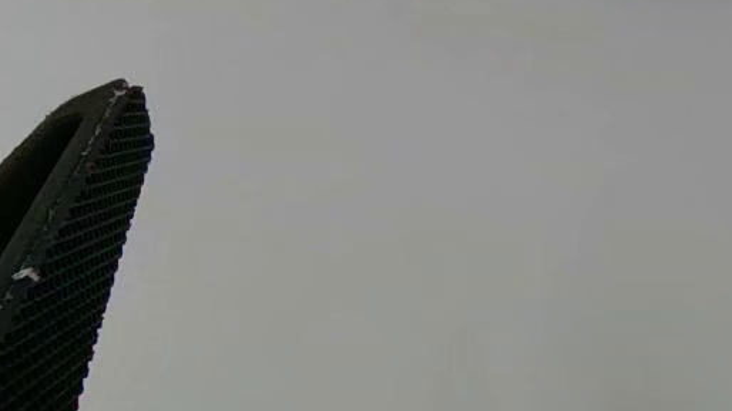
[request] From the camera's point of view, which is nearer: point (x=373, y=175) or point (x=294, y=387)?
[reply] point (x=294, y=387)
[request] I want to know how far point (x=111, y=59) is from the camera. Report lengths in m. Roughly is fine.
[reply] approximately 0.39m
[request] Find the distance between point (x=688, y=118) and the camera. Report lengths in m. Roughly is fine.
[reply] approximately 0.35m
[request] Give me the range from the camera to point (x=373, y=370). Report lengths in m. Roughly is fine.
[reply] approximately 0.27m
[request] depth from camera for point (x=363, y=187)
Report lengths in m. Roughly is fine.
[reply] approximately 0.32m
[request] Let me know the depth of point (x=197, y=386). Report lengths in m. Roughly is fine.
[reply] approximately 0.27m
